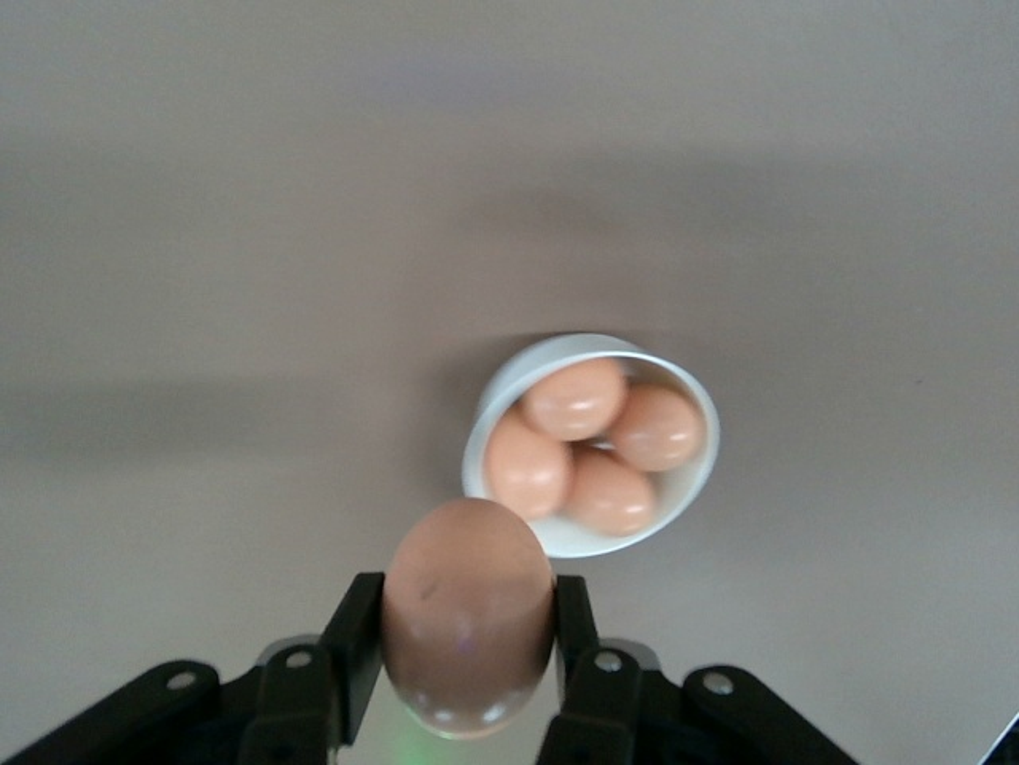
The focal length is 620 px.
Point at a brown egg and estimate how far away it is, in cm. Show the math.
Pixel: (468, 577)
Opposite edges: (382, 618), (551, 618)
Size in the image = 551 - 382 = 169 px
True size ≈ 3.8 cm
Depth = focal length × true size / size in the image = 620 × 3.8 / 169 = 13.9 cm
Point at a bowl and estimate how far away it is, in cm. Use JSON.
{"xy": [564, 537], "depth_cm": 31.5}
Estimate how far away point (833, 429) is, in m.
0.363
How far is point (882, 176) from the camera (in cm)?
28.9
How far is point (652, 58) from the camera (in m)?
0.248
